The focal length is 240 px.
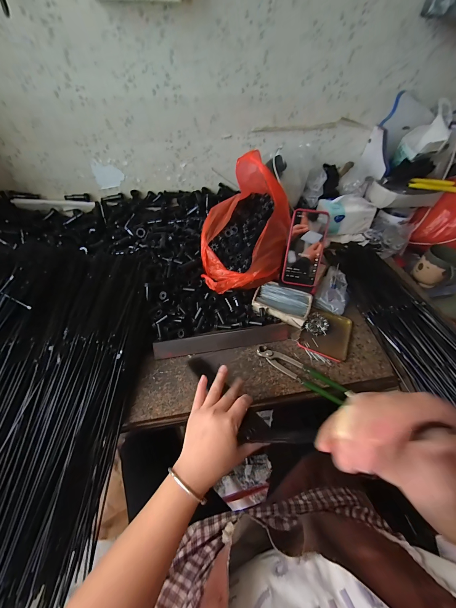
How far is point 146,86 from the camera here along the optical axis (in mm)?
581

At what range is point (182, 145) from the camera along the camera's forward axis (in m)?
0.695

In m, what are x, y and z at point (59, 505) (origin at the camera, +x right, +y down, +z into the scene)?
(-0.231, 0.277, 0.333)

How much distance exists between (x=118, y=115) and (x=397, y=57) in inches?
29.11

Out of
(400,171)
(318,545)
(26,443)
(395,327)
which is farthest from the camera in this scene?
(400,171)

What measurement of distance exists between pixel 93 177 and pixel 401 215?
3.137 feet

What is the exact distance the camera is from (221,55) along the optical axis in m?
0.568

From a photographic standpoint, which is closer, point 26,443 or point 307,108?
point 26,443

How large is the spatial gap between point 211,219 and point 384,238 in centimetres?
53.8

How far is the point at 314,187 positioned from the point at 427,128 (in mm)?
375

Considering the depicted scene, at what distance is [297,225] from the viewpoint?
53.8cm

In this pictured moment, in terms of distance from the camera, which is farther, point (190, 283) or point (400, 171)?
point (400, 171)

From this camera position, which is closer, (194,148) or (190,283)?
(190,283)

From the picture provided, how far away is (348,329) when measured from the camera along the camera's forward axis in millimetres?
562

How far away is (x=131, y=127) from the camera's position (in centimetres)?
63.6

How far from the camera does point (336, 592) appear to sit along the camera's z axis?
19.5cm

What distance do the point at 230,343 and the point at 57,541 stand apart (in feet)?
1.266

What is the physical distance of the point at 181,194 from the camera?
0.778 meters

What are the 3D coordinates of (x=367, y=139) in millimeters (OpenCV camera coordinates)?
(447, -530, 779)

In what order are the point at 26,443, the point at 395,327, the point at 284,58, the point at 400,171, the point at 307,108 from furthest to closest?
the point at 400,171
the point at 307,108
the point at 284,58
the point at 395,327
the point at 26,443

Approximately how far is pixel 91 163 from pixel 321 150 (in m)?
0.705

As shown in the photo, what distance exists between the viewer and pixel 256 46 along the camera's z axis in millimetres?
567

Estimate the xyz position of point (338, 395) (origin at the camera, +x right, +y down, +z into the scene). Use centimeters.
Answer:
(21.2, 17.5, 46.4)
